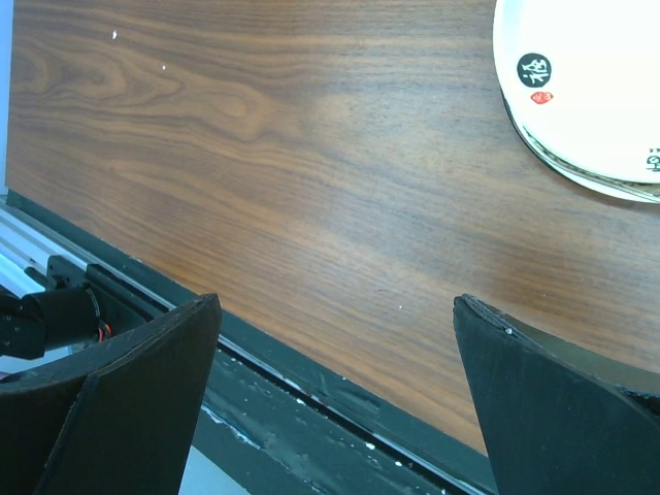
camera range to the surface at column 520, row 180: 23.6 cm
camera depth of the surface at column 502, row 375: 10.5 cm
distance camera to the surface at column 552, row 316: 23.4 cm
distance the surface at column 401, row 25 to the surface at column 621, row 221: 17.8 cm
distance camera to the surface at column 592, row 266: 22.2 cm
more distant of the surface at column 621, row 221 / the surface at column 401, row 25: the surface at column 401, row 25
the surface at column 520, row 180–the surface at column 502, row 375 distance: 16.3 cm
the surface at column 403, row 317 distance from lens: 28.1 cm
